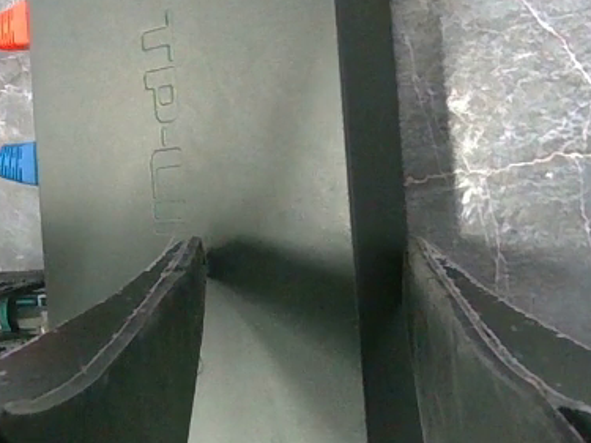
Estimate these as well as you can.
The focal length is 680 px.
depth reading for point column 24, row 201	0.242 meters
excess range of point column 246, row 144 relative to point column 68, row 394	0.078 meters
point column 347, row 440 distance from point column 41, row 119	0.117 meters
